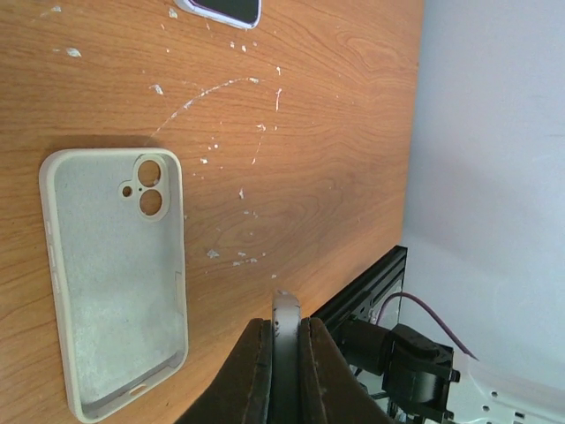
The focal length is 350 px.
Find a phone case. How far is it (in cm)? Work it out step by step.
Location: (116, 247)
Edges: (109, 149), (121, 407)
Size in the image = √((121 - 109)² + (407 - 149)²) = 258 px
Real size ≈ 15.1 cm
Depth = focal length × real size / size in the image = 350 × 15.1 / 258 = 20.5 cm
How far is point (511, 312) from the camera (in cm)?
64.3
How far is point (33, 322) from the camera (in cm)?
16.9
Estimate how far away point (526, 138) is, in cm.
57.9
